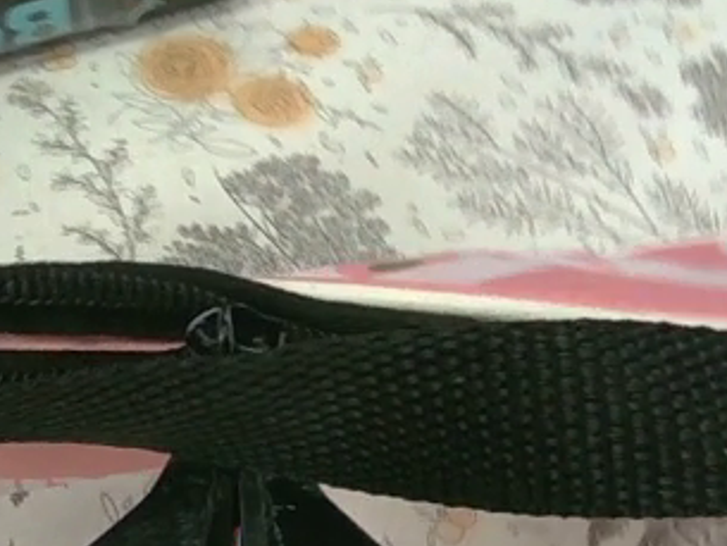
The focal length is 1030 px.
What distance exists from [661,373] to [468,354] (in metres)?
0.02

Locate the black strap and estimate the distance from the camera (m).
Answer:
[701, 413], 0.103 m

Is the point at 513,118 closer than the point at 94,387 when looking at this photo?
No

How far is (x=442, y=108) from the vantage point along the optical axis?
41.6 cm

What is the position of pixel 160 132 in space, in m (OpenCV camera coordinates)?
(-0.079, -0.054, 0.395)

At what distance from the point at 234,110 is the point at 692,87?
185 mm

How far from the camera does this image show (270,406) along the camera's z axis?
10.6 cm

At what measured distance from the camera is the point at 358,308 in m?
0.12

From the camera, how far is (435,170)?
0.40m

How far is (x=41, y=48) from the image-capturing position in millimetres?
417

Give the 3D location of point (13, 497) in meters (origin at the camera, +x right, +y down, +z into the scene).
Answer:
(-0.107, 0.068, 0.302)

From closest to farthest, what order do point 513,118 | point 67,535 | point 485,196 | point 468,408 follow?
point 468,408
point 67,535
point 485,196
point 513,118

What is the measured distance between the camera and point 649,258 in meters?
0.37

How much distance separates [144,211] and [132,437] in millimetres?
273

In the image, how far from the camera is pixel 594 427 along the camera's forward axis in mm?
102

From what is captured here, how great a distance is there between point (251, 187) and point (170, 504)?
0.29m

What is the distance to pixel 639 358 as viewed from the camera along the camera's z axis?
102mm

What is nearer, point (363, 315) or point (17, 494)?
point (363, 315)
